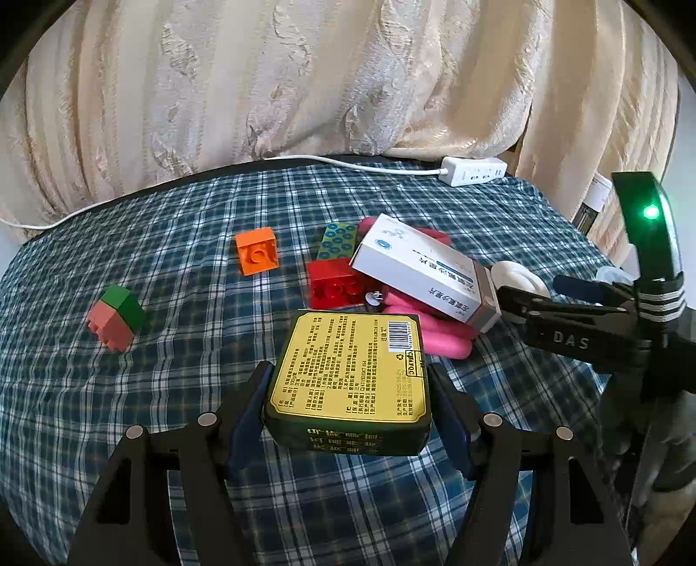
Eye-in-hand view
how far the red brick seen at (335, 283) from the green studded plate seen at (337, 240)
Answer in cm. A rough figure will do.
7 centimeters
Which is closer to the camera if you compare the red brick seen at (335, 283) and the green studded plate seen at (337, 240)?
the red brick
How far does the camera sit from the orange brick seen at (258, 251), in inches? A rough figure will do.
8 inches
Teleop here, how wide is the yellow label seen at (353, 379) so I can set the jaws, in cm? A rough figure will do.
6 centimeters
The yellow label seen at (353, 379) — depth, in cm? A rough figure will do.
10 centimeters
